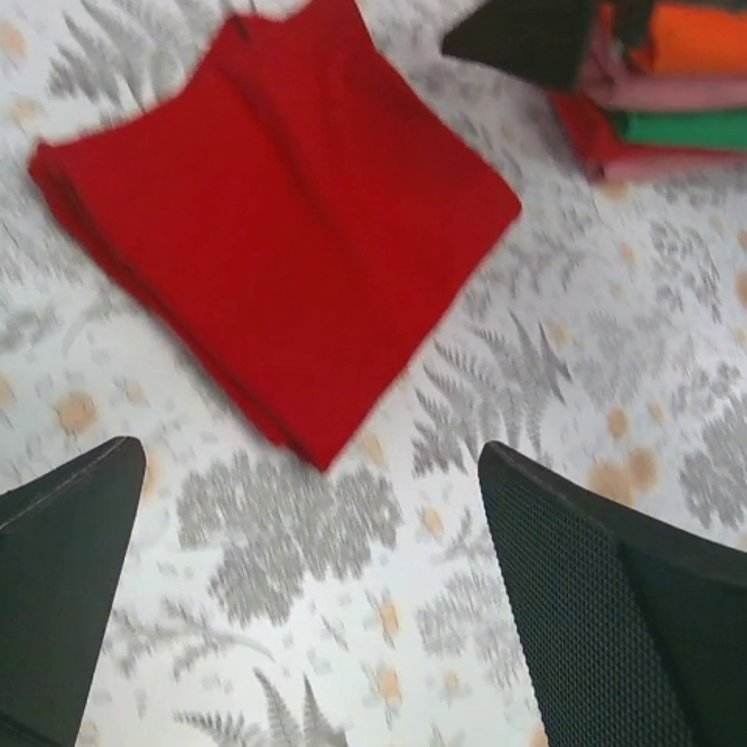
The red cloth near x=290, y=209, left or right of the fingertips, and how much (millimetres)? A rough figure will do.
left by 13 mm
How far forward until the jaws are level with the red cloth near x=290, y=209?
1) 225 mm
2) 111 mm
1
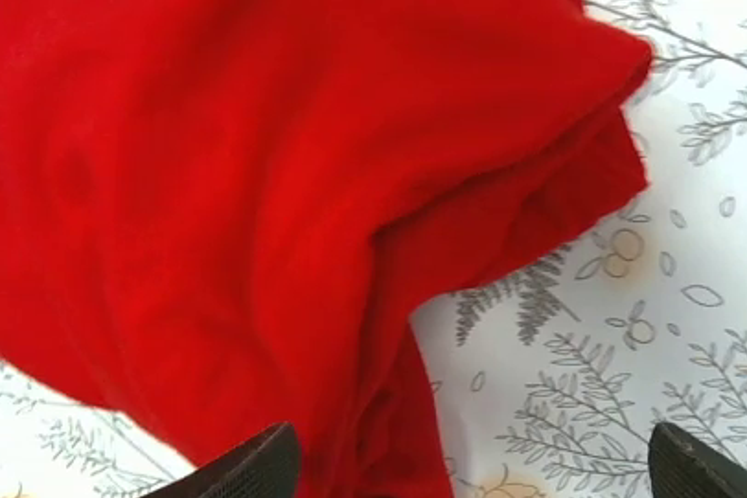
The red cloth near x=206, y=135, left or right of the fingertips, and how much?
1) left by 62 mm
2) right by 62 mm
1
How far forward until the jaws are level with the red cloth near x=206, y=135?
1) 31 mm
2) 130 mm
3) 267 mm
4) 64 mm
4
